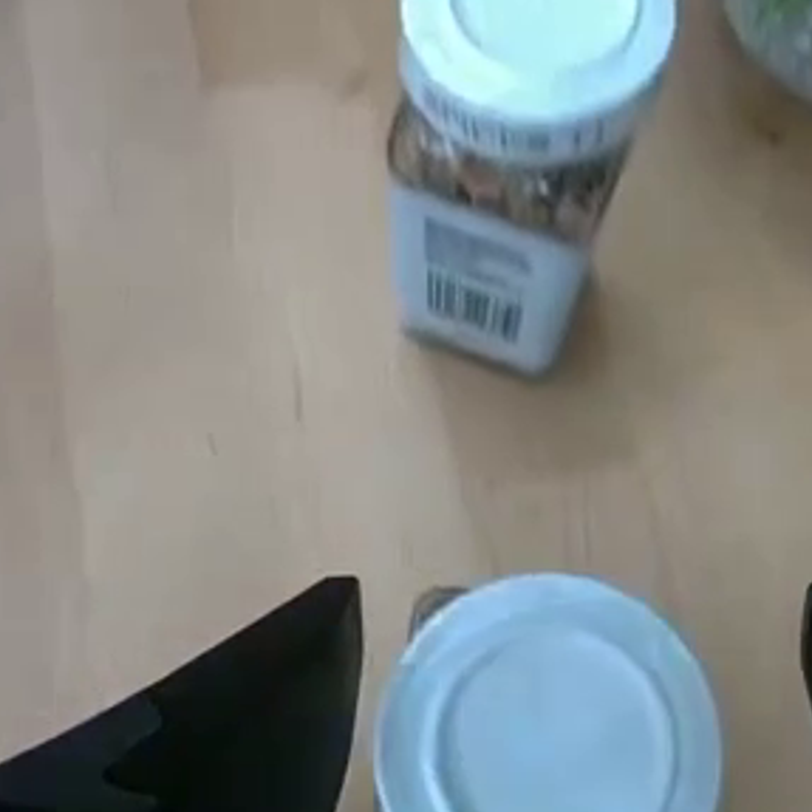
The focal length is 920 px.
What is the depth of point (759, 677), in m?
0.228
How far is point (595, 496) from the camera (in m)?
0.239
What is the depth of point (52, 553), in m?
0.227
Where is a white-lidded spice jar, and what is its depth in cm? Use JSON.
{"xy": [536, 21], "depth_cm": 14.5}
